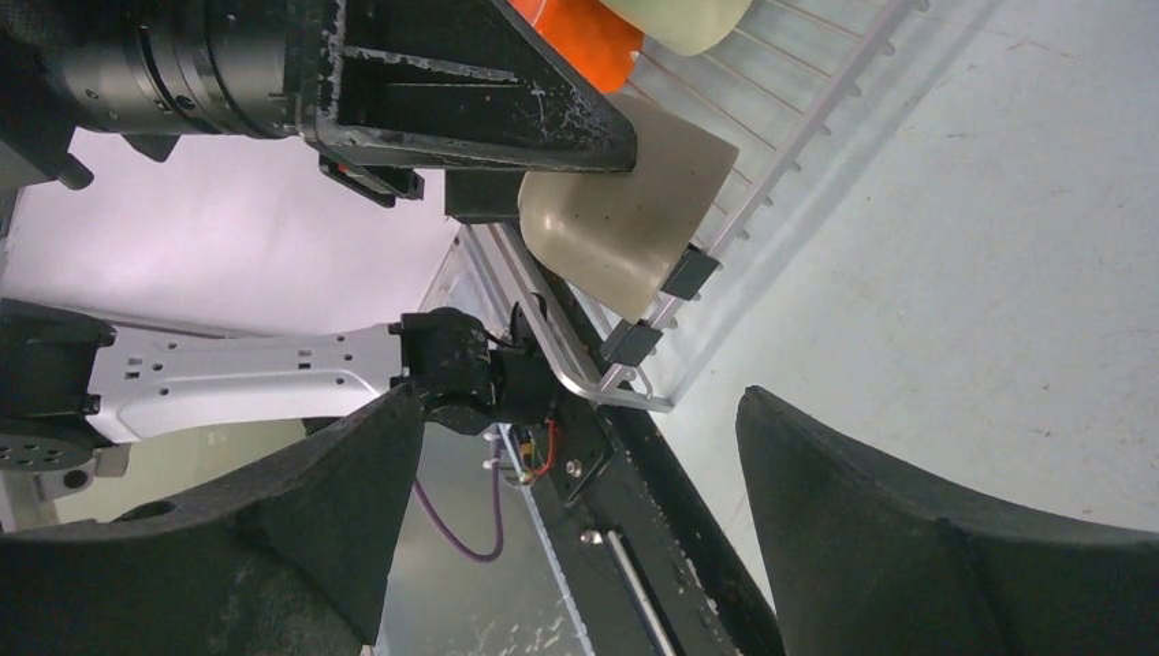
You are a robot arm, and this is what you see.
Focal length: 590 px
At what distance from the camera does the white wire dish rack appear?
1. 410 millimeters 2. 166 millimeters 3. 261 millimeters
1. 410 millimeters
